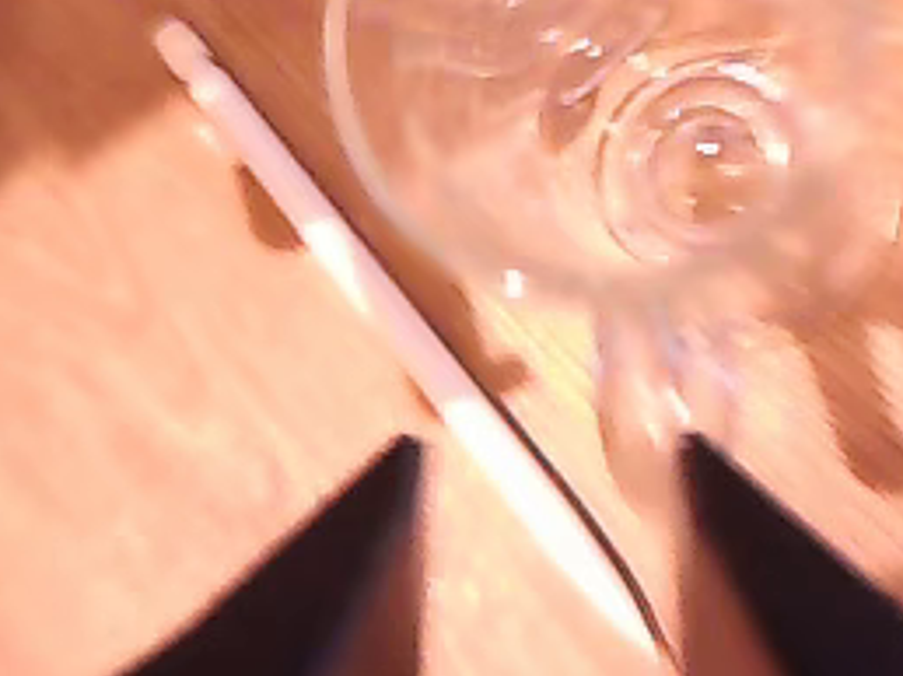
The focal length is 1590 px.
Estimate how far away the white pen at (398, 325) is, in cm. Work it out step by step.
True size ≈ 14.9 cm
Opposite edges: (166, 27), (655, 653)
Size in the image = √((655 − 166)² + (653 − 27)²) = 794 px
Distance from the camera = focal length × true size ÷ size in the image = 1590 × 14.9 ÷ 794 = 29.8 cm
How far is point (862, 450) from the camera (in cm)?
26.8
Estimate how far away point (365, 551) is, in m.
0.107
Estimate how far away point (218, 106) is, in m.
0.306
